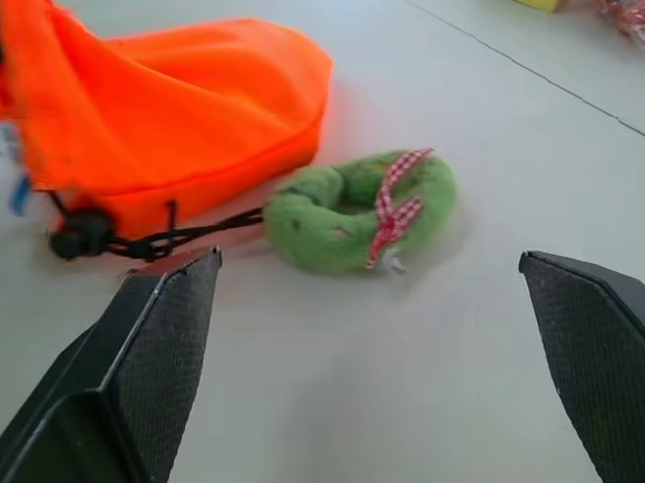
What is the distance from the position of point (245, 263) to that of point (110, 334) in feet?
0.347

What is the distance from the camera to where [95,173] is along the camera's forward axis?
14.9 centimetres

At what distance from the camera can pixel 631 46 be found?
30.0 cm

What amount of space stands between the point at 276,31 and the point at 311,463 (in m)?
0.205

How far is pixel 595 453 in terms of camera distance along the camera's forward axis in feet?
0.239

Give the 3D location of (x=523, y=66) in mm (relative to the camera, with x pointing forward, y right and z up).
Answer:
(279, 129, 113)

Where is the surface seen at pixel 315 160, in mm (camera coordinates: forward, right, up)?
(217, -3, 40)

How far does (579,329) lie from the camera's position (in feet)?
0.255

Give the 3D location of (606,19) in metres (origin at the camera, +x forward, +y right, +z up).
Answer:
(0.324, 0.213, 0.167)

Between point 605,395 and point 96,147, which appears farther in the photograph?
point 96,147

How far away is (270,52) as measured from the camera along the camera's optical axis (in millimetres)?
211

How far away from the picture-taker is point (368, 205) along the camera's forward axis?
18.5 cm

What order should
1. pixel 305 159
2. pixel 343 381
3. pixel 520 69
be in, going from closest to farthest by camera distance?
pixel 343 381 < pixel 305 159 < pixel 520 69

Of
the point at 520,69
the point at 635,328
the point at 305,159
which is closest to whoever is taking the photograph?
the point at 635,328

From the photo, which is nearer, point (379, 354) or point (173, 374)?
point (173, 374)

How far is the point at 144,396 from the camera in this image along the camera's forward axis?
0.209 feet

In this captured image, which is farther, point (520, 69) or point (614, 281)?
point (520, 69)

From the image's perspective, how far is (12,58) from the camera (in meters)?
0.146

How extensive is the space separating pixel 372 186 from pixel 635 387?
5.07 inches

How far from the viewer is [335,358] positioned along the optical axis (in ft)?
0.456

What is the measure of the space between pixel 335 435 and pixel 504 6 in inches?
14.32

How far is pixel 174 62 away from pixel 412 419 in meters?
0.176

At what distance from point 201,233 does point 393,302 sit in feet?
0.257
